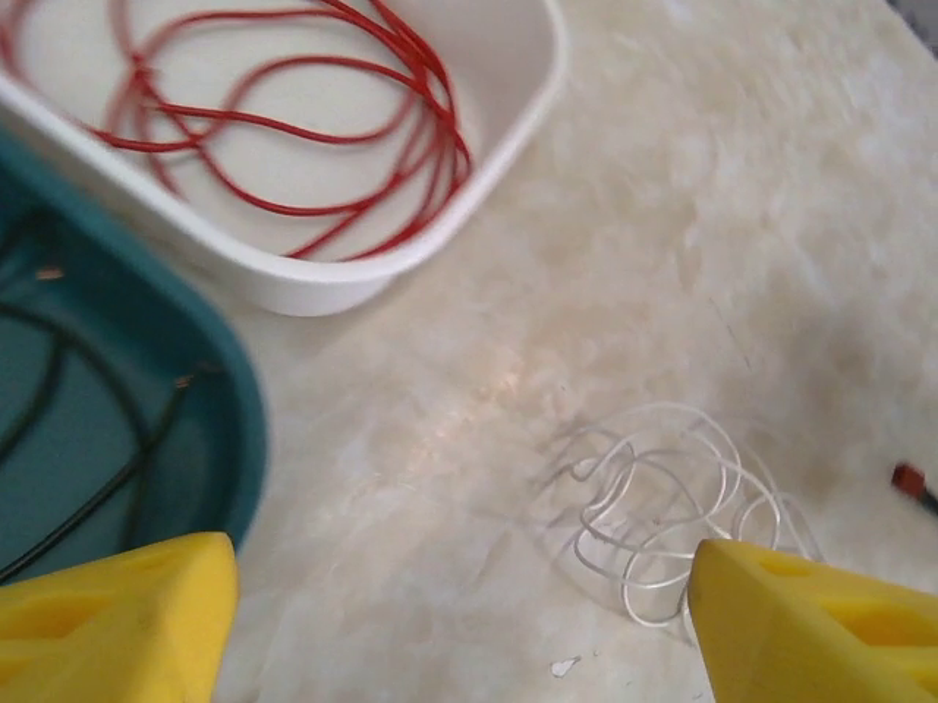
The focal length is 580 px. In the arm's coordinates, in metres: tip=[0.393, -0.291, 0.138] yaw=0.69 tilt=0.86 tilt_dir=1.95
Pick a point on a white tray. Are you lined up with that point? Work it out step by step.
White tray: at (503, 47)
Spot straight below the gripper: (351, 565)
Gap right in the picture ≈ 0.037 m
Gap up in the picture ≈ 0.192 m
Picture right, in the arm's axes = (cos(yaw), sin(yaw)) = (cos(0.69), sin(0.69)) = (0.771, 0.637)
Picture up, in the arm's axes = (-sin(yaw), cos(yaw)) = (-0.637, 0.771)
Move = gap right * picture right + gap up * picture up = 0.037 * (0.771, 0.637) + 0.192 * (-0.637, 0.771) = (-0.094, 0.172) m
New position = tip + move = (0.393, -0.291) + (-0.094, 0.172) = (0.299, -0.119) m
Distance to move = sqrt((-0.094)^2 + 0.172^2) = 0.196 m
Lined up (within 0.02 m)? 0.196 >= 0.02, so no
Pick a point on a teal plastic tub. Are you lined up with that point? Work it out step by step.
Teal plastic tub: at (76, 271)
Spot straight below the gripper: (351, 565)
Gap right in the picture ≈ -0.093 m
Gap up in the picture ≈ 0.082 m
Picture right, in the arm's axes = (cos(yaw), sin(yaw)) = (cos(0.69), sin(0.69)) = (0.771, 0.637)
Picture up, in the arm's axes = (-sin(yaw), cos(yaw)) = (-0.637, 0.771)
Move = gap right * picture right + gap up * picture up = -0.093 * (0.771, 0.637) + 0.082 * (-0.637, 0.771) = (-0.124, 0.004) m
New position = tip + move = (0.393, -0.291) + (-0.124, 0.004) = (0.269, -0.287) m
Distance to move = sqrt((-0.124)^2 + 0.004^2) = 0.124 m
Lined up (within 0.02 m)? 0.124 >= 0.02, so no
